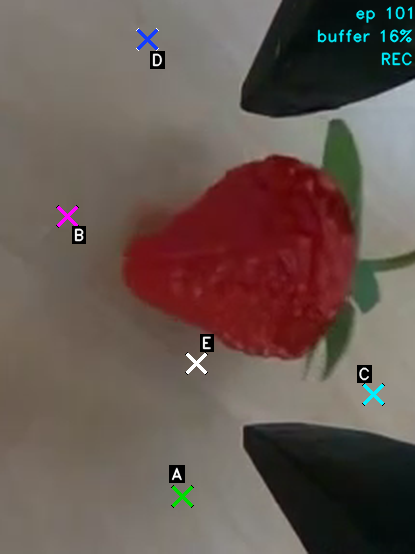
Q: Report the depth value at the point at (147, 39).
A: Depth: 4.7 inches.
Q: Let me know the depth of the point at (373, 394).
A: 5.5 inches from the camera.
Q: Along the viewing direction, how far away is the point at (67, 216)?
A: Depth: 4.2 inches.
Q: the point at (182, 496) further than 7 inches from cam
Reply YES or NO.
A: NO
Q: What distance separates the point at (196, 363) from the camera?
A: I'd say 4.6 inches.
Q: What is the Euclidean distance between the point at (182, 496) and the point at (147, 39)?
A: They're about 3.3 inches apart.
